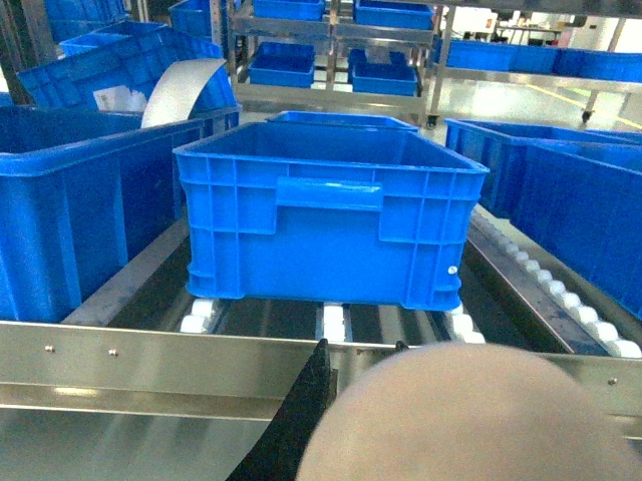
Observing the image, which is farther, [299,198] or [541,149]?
[541,149]

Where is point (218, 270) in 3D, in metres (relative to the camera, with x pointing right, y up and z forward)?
(-0.124, -0.022, 0.445)

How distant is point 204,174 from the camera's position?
15.72 inches

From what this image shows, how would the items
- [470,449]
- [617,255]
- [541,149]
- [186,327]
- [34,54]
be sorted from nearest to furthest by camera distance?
[470,449]
[186,327]
[617,255]
[541,149]
[34,54]

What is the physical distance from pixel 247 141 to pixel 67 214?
1.288 feet

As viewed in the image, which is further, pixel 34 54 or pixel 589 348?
pixel 34 54

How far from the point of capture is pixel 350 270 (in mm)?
451

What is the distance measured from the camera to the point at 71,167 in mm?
363

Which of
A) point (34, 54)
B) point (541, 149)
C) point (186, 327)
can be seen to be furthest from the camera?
point (34, 54)

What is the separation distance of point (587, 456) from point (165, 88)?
0.822 metres

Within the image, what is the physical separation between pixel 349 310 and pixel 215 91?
30.88 inches

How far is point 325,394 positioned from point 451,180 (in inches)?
13.15

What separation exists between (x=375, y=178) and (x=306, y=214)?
82mm

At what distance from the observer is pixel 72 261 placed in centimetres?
37.7

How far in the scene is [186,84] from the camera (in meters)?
0.744

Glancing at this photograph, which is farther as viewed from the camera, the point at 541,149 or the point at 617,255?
the point at 541,149

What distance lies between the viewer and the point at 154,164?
548 mm

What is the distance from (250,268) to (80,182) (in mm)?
183

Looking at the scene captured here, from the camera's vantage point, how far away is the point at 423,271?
1.469 feet

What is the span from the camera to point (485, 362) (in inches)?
3.07

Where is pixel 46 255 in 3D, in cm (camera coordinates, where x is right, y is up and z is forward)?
(-25.2, -0.5, 35.5)

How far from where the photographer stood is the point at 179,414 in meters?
0.376

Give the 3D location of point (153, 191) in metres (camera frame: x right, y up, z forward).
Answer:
(-0.242, 0.079, 0.550)
